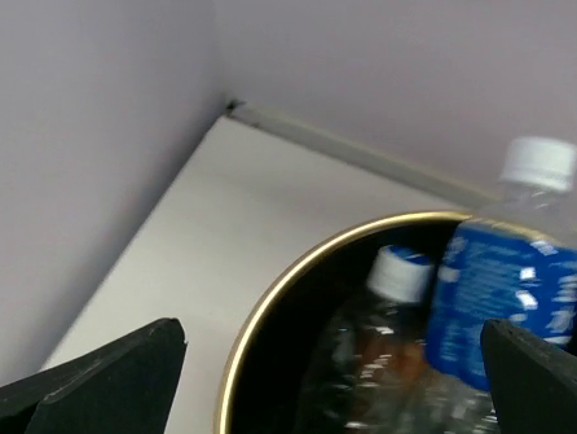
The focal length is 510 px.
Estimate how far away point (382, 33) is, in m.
0.488
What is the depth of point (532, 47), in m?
0.445
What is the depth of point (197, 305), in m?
0.508
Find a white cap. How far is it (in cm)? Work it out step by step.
Position in the image: (400, 275)
Edge pixels: (373, 264), (427, 285)
Span in the image = √((427 - 373)² + (285 - 264)²) = 58 px
True span ≈ 3.4 cm
Depth = focal length · true span / span in the image = 510 · 3.4 / 58 = 29.9 cm
